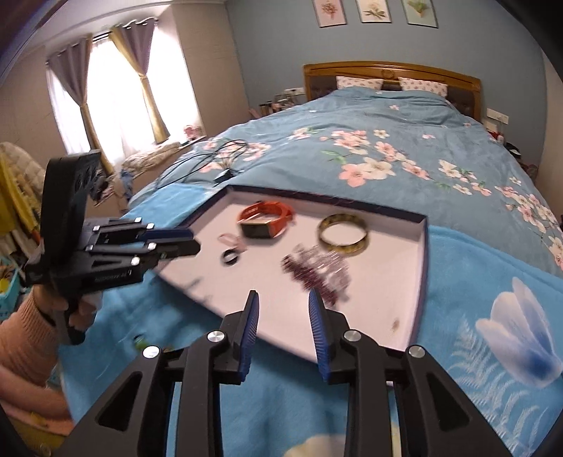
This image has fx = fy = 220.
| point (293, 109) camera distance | 1.40m |
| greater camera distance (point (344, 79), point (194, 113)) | point (194, 113) |
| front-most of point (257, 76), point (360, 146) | point (360, 146) |
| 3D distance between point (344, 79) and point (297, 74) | 0.65m |
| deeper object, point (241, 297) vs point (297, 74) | point (297, 74) |
